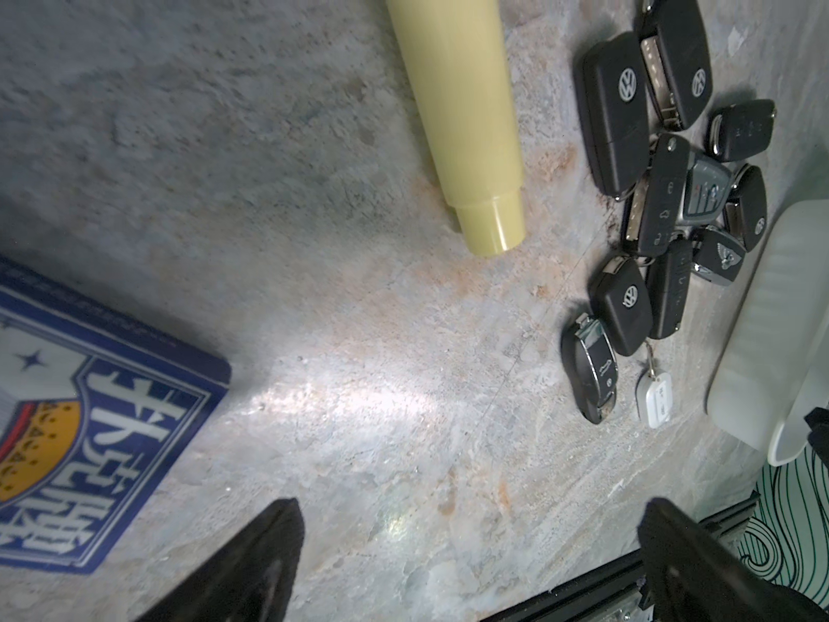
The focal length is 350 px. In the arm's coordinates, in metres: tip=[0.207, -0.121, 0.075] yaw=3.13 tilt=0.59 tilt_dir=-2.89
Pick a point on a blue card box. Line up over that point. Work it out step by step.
Blue card box: pixel (84, 431)
Where the gripper would land: (381, 397)
Offset right in the image ≈ -0.080 m
Offset up in the image ≈ 0.027 m, ignoring height (the point only appears below the landing spot because of the viewpoint)
Image right, in the arm's axes = (cos(yaw), sin(yaw)) = (cos(3.13), sin(3.13)) = (-1.000, 0.012)
Image up, in the arm's axes = (-sin(yaw), cos(yaw)) = (-0.012, -1.000)
Move = offset right · image right + offset up · image up = -0.080 · (-1.000, 0.012) + 0.027 · (-0.012, -1.000) = (0.080, -0.028) m
Goal = tip + move = (0.207, -0.121) + (0.080, -0.028) = (0.287, -0.149) m
Distance to move = √(0.080² + (-0.028)²) = 0.085 m
Lined up already (within 0.02 m)? 0.085 ≥ 0.02, so no
